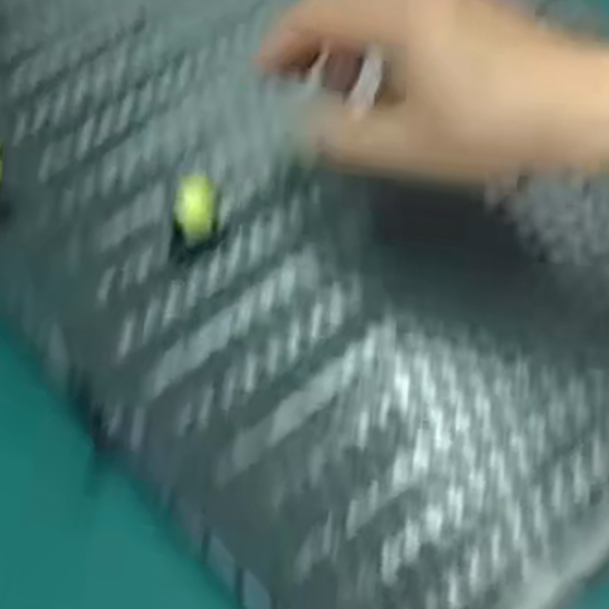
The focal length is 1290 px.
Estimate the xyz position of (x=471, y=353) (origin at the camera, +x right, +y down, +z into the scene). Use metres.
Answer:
(0.061, 0.018, 0.468)

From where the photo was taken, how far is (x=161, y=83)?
531mm

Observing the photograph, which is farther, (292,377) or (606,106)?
(292,377)

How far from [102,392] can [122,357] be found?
0.59 inches

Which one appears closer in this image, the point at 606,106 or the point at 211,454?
the point at 606,106

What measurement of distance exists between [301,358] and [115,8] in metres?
0.183

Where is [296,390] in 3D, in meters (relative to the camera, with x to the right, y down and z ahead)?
(-0.003, 0.030, 0.467)

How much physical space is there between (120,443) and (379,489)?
9.1cm

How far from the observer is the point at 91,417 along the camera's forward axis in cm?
46.1

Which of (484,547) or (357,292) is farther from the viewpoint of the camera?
(357,292)

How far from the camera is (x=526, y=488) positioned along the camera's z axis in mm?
442

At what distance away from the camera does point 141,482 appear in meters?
0.448

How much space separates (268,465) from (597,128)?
0.527 ft

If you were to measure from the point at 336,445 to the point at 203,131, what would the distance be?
143mm

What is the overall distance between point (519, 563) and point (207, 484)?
108mm

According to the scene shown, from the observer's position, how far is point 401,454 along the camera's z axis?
1.476 ft

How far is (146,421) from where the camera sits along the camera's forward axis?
0.459 m

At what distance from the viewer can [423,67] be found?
413 millimetres

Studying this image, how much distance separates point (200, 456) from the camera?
451 millimetres

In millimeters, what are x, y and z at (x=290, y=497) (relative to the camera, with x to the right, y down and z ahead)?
(-4, 65, 445)

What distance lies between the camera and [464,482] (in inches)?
17.68
